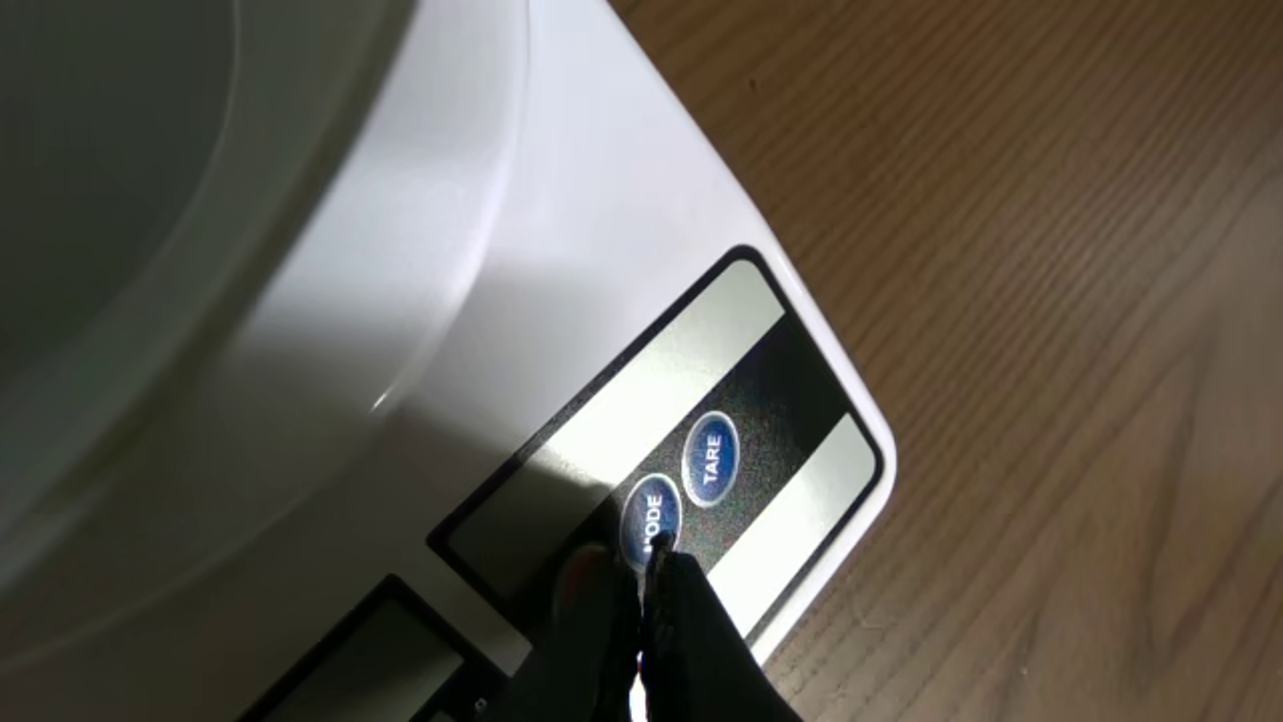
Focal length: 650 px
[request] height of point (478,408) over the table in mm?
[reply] 22 millimetres.
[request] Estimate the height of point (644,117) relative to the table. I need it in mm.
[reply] 22 millimetres.
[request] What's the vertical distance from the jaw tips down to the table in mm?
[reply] 24 millimetres.
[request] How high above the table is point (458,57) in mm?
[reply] 36 millimetres.
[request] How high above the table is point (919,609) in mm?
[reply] 0 millimetres.
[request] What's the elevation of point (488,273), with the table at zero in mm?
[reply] 22 millimetres.
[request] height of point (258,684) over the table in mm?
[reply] 21 millimetres.
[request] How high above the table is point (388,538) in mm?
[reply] 22 millimetres.
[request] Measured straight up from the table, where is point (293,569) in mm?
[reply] 23 millimetres.
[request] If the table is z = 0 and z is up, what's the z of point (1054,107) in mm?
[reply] 0 millimetres.
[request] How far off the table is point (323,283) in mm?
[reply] 33 millimetres.
